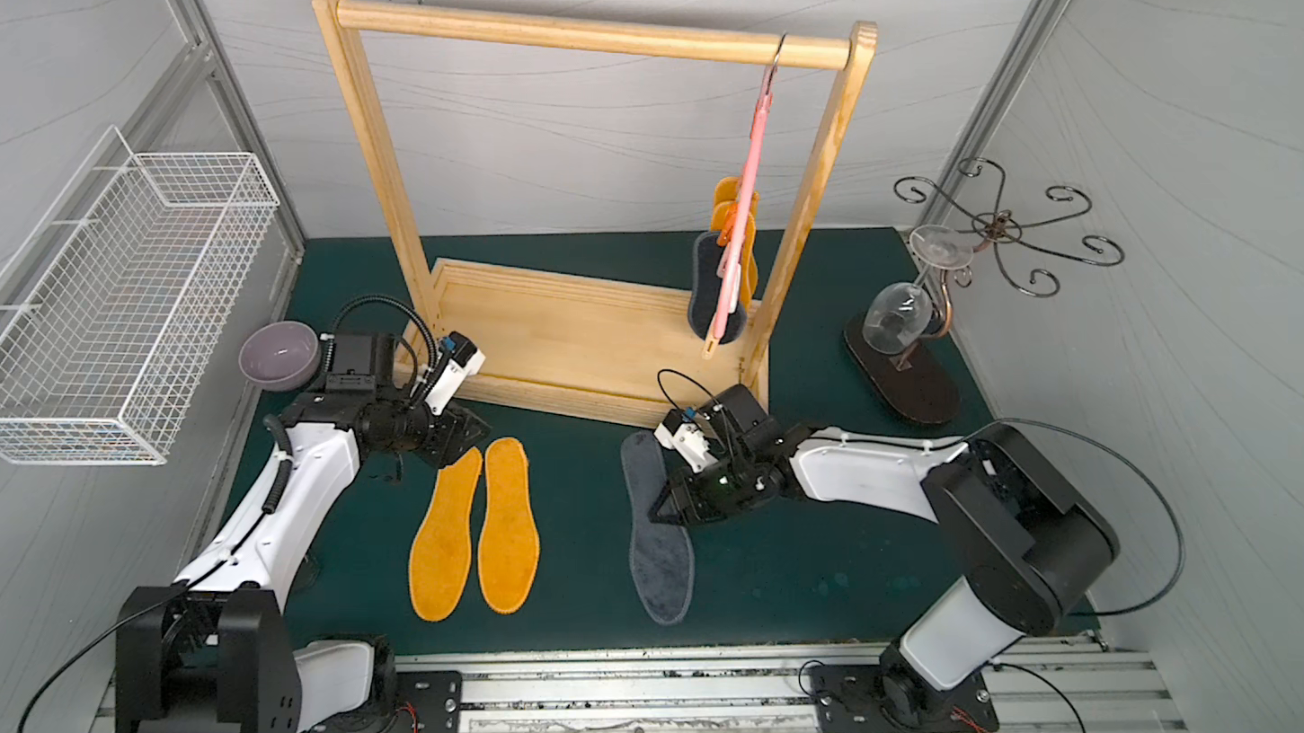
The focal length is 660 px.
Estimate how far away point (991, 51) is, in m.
0.992
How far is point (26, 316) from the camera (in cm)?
62.2
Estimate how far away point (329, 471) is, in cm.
55.4
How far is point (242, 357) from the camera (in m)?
0.992
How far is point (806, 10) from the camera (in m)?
0.945
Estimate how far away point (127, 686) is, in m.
0.405
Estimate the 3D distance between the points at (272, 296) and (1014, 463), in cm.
113.8
